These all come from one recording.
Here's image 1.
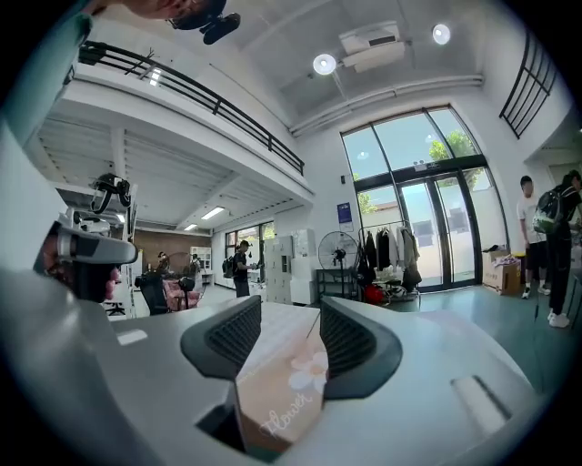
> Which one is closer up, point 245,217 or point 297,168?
point 297,168
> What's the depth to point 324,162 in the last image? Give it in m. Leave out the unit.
3.31
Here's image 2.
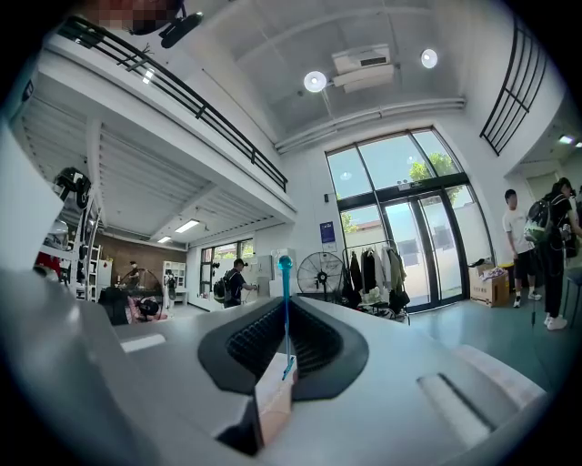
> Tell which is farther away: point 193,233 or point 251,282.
point 193,233
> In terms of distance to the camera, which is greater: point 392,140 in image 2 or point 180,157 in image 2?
point 392,140 in image 2
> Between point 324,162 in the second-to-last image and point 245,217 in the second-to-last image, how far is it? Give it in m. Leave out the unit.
3.21
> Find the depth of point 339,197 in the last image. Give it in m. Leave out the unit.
3.13
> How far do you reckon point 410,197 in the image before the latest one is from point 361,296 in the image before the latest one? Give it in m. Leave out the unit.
2.31
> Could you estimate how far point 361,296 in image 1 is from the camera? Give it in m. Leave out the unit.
2.25
